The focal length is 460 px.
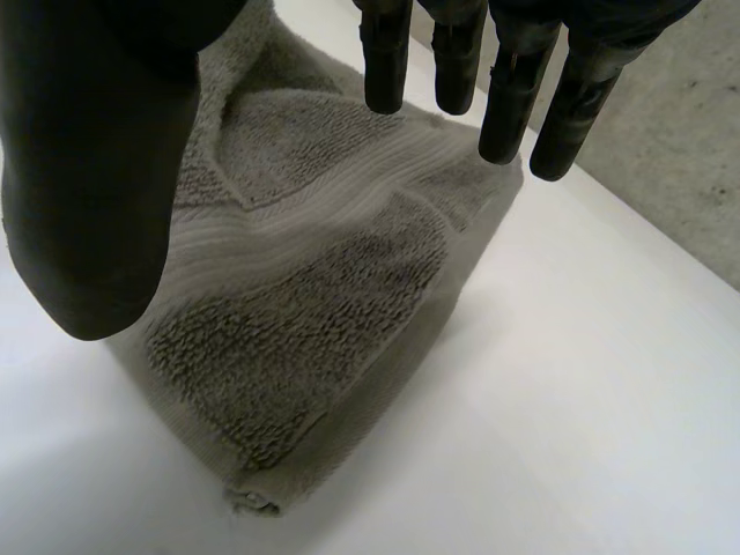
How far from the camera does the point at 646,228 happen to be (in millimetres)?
571

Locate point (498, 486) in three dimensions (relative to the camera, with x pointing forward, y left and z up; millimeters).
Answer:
(166, -49, -78)

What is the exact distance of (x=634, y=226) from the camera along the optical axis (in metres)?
0.549

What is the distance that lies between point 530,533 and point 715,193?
57.4 centimetres

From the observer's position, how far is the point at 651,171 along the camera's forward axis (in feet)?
1.941

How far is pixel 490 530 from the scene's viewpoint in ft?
0.496

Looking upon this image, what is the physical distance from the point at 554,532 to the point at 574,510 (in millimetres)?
17

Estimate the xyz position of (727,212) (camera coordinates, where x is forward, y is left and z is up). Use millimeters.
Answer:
(547, -439, 75)

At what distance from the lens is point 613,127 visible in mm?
610

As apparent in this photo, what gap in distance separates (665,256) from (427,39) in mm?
508

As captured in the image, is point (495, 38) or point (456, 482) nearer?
point (456, 482)

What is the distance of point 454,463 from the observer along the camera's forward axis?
0.166 meters

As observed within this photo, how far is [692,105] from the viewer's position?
0.551 meters

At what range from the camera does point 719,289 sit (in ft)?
1.713

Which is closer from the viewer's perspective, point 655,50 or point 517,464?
point 517,464

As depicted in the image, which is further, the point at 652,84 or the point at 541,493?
the point at 652,84

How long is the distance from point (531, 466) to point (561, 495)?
0.015 m

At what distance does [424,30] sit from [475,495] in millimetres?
781

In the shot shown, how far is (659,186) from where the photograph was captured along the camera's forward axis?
1.932 ft

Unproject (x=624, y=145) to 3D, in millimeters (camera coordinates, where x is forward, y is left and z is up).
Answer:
(606, -347, 172)
